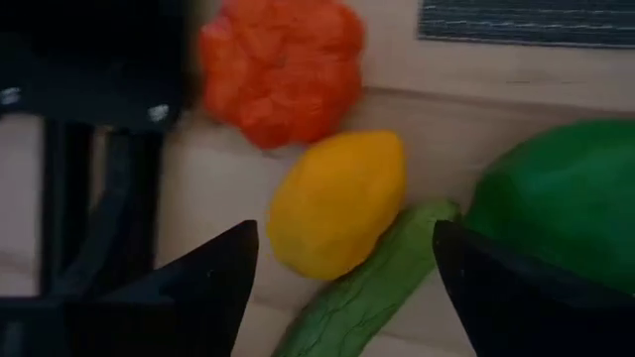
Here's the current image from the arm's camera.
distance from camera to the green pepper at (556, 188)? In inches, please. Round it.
4 in
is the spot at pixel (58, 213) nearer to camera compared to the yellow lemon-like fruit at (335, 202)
no
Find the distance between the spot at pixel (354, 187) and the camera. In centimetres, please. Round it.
14 cm
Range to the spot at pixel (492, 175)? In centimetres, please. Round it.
14 cm
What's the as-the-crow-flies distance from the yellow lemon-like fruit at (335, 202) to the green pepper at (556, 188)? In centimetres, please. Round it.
8 cm
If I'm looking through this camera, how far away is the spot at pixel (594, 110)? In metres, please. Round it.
0.15 m
